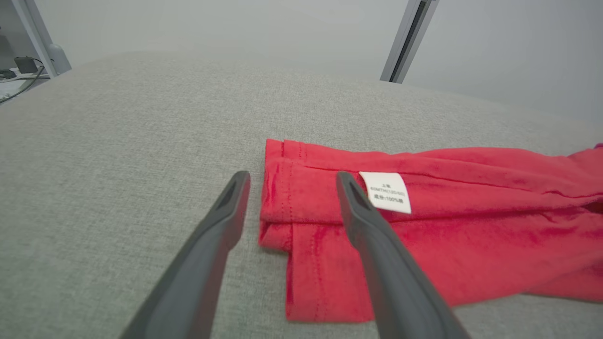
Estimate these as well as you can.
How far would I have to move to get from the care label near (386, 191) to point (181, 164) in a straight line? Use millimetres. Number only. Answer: 150
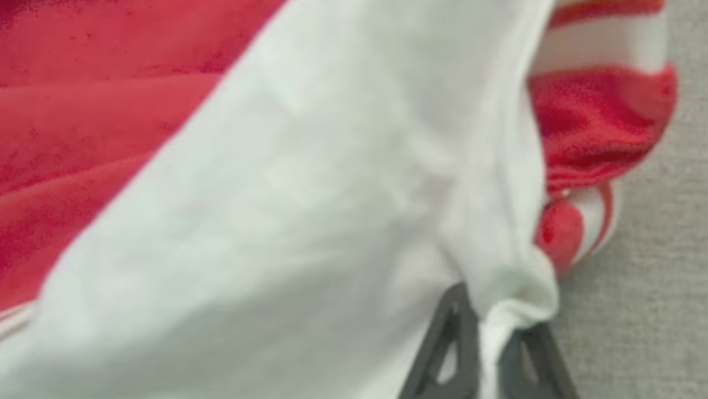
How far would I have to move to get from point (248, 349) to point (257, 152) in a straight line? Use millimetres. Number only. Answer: 29
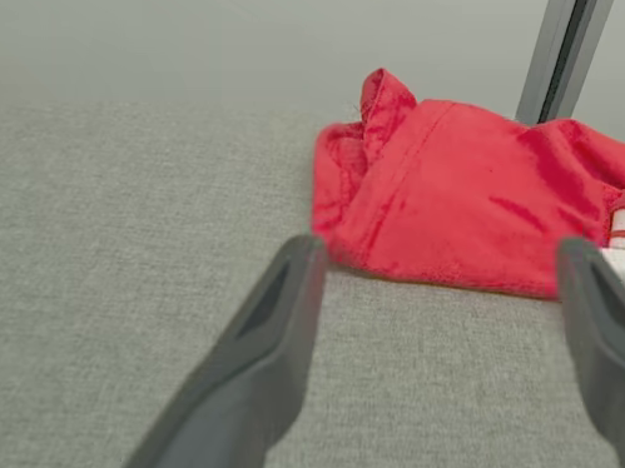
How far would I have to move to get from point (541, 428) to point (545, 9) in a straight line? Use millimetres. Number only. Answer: 542
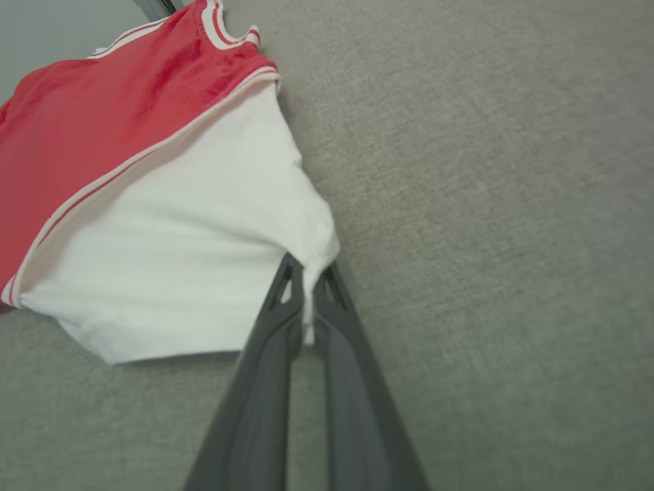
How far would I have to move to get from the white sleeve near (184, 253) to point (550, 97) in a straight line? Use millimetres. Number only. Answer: 146
